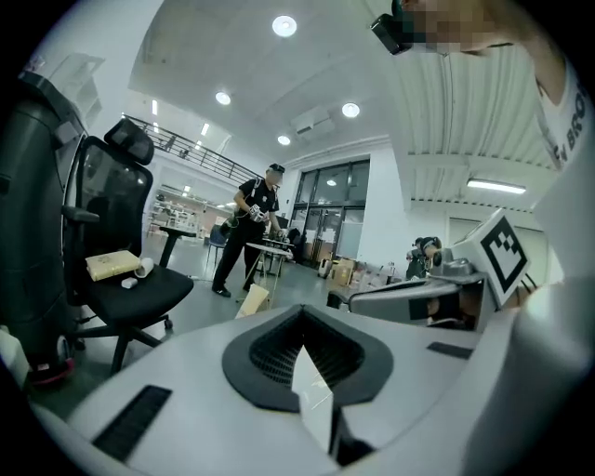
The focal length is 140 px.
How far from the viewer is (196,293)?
1269 millimetres

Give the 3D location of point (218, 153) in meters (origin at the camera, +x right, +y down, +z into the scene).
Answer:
(-3.262, -3.452, 4.865)

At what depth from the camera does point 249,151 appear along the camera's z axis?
5538 mm

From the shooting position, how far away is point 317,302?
1.987m

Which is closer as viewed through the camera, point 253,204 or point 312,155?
point 253,204

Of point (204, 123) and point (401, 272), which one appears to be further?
point (204, 123)

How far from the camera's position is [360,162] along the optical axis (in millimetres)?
4647

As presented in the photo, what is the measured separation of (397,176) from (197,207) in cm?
684.3

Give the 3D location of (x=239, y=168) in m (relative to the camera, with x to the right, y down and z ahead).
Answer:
(-2.463, -2.889, 5.331)

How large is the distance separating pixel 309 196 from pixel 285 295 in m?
4.686

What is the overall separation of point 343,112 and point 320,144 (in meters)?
1.979

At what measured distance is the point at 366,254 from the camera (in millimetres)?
3682

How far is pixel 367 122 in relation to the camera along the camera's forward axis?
347.0 centimetres

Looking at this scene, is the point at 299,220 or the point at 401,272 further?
the point at 299,220

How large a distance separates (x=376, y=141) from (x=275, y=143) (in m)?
4.154

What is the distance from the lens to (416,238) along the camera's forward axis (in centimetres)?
291.6

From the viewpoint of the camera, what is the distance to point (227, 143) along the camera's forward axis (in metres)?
4.855
